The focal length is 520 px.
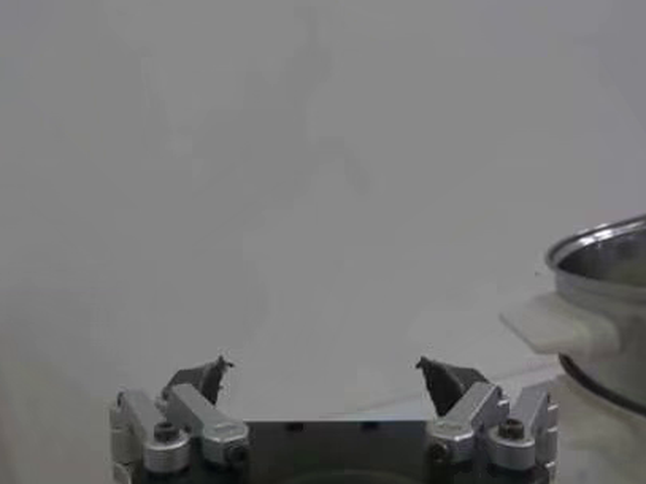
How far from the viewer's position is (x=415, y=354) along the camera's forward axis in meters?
0.719

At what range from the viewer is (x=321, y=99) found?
65.6 centimetres

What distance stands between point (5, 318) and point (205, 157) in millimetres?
332

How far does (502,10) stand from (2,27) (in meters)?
0.609

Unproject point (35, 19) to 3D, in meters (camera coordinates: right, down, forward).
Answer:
(-0.342, -0.264, 0.604)

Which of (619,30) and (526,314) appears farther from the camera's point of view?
(619,30)

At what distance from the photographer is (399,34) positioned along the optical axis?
655mm

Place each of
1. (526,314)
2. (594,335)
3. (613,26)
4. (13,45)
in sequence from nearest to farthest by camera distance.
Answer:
(594,335), (526,314), (13,45), (613,26)

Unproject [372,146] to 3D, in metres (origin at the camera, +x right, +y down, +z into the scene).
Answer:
(0.062, -0.121, 0.672)

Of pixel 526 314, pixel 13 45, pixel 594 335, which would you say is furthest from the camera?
pixel 13 45

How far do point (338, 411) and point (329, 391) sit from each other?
1.30 inches

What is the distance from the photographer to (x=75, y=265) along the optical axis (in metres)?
0.649

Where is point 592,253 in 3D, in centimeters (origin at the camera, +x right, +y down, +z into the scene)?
(21.6, 0.9, 42.9)

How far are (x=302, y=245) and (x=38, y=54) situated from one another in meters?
0.395

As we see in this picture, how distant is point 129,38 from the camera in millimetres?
619

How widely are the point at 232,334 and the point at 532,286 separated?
41.0cm

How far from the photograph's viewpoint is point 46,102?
617mm

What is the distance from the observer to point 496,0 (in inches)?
26.06

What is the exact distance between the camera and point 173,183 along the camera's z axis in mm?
649

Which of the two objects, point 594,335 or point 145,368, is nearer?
point 594,335

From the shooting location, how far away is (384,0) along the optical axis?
0.647 metres

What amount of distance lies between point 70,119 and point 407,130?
0.419 m

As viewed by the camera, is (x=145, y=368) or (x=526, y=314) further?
(x=145, y=368)
